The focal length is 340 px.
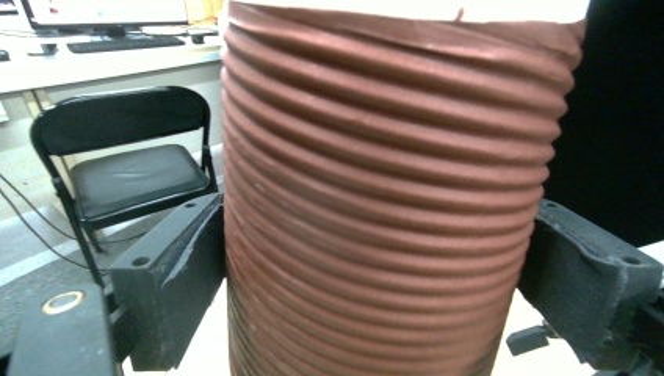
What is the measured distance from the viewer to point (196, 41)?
1.581 metres

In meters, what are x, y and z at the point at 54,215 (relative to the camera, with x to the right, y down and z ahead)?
(-1.098, 0.107, 1.330)

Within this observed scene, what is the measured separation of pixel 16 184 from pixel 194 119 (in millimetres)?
746

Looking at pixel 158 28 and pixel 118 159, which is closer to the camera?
pixel 118 159

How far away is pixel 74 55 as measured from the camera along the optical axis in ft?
4.162

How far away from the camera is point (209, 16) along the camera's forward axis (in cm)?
182.8

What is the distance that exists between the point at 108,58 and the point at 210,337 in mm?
1271

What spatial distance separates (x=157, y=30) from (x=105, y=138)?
3.372 ft

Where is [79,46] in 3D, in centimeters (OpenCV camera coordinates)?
(-99.8, -56.0, 132.8)

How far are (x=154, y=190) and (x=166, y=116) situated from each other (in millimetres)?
260

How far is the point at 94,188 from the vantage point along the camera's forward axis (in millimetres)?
1075

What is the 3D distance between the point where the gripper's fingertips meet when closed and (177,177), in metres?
1.176

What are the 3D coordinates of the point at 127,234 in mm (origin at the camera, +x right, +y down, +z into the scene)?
(-916, 205, 1512)

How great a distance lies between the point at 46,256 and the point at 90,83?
2.345 ft

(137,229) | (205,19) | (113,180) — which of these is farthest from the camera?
(205,19)

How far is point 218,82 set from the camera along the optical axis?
165.9cm

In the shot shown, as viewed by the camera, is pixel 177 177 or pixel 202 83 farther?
pixel 202 83

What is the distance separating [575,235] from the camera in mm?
73

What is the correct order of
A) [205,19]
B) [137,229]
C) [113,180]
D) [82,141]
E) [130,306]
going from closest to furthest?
[130,306], [82,141], [113,180], [137,229], [205,19]

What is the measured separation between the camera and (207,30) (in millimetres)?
1768

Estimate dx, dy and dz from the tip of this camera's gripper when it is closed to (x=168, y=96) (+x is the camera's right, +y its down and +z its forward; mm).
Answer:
(-459, -260, 815)

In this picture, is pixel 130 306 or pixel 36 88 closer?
pixel 130 306

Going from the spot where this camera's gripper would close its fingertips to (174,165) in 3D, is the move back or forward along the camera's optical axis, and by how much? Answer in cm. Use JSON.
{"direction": "forward", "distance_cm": 111.5}

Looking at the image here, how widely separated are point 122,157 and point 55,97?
0.941 ft

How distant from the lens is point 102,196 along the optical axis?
1.047 metres

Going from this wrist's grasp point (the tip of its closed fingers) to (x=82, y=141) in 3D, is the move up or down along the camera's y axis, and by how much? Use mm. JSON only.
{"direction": "up", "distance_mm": 131}

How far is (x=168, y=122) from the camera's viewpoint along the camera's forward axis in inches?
39.13
